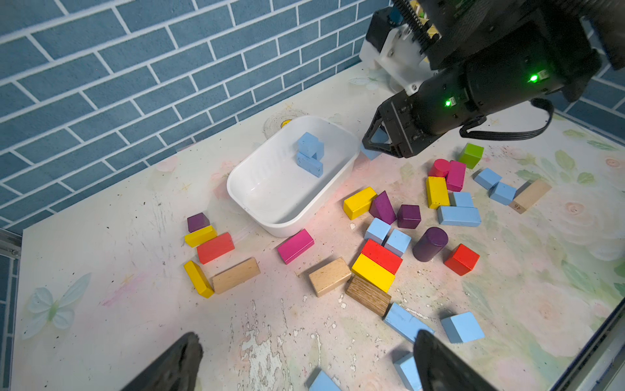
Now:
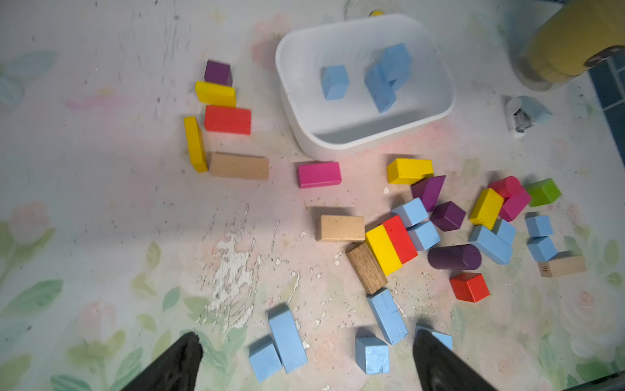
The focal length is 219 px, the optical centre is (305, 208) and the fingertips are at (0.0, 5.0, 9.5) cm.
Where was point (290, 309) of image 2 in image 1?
[323, 370]
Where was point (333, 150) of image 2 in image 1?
[295, 223]
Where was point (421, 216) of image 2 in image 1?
[385, 229]
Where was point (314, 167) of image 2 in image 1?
[290, 242]
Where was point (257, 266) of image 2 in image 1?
[280, 347]
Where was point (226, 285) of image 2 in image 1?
[262, 380]
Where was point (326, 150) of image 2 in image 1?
[291, 226]
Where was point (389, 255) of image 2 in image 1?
[380, 273]
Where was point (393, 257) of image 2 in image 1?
[384, 274]
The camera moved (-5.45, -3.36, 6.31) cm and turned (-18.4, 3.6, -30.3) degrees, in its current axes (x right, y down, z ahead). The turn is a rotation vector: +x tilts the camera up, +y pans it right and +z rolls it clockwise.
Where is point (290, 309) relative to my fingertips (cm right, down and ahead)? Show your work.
Same point in image 1: (323, 370)
Lens distortion: small
Without the rotation = (323, 370) rotated by (18.4, -3.6, 30.3) degrees = (253, 269)
Shift in y = 269 - 309 = -40 px
Pixels from centre = 269 - 208 = 61 px
Depth = (focal length * move down - pixels from centre * move ahead) / shift = (219 * (-3.36) - 61 * 6.31) / (-40) = (-735.84 - 384.91) / (-40) = -1120.75 / (-40) = 28.0 cm
Right of the camera: about -1.9 cm
Down from the camera: about 12.0 cm
Offset = (right, down, depth) - fingertips = (-1.9, 12.0, 28.0) - (0.0, 5.0, 9.5) = (-1.9, 7.0, 18.5) cm
Between the fingers? no
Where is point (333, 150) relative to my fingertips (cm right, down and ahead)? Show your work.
Same point in image 1: (295, 223)
Lens distortion: small
Without the rotation = (295, 223) rotated by (18.4, -3.6, 30.3) degrees = (293, 143)
Shift in x = 293 - 333 = -40 px
Pixels from centre = 293 - 305 = -12 px
Depth = (focal length * move right - pixels from centre * move ahead) / shift = (219 * (-5.45) - (-12) * 6.31) / (-40) = (-1193.55 - (-75.72)) / (-40) = -1117.83 / (-40) = 27.9 cm
Right of the camera: about 3.6 cm
Down from the camera: about -7.0 cm
Offset = (right, down, depth) - fingertips = (3.6, -7.0, 27.9) - (0.0, 5.0, 9.5) = (3.6, -12.0, 18.4) cm
Between the fingers? no
